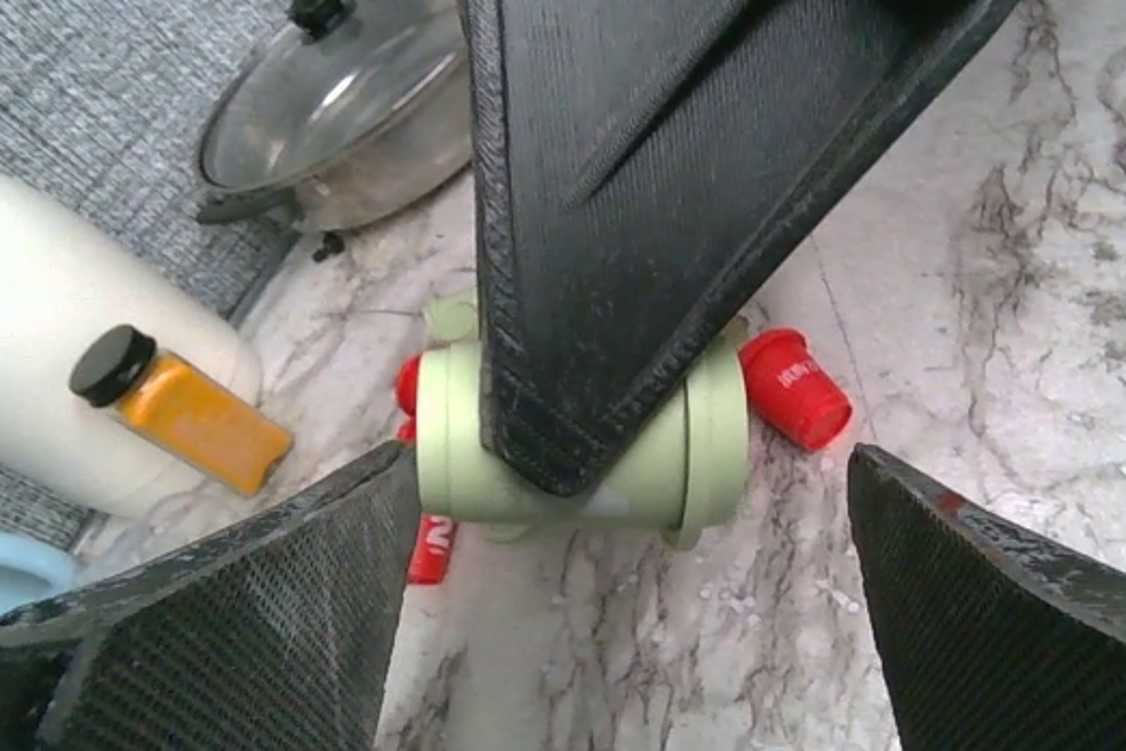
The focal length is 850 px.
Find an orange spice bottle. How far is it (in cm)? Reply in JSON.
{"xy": [169, 400], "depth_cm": 42.3}
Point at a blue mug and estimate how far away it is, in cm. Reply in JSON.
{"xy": [1, 570], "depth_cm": 43.7}
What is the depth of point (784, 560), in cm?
30.7
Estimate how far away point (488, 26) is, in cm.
9.6
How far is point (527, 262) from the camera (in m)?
0.101
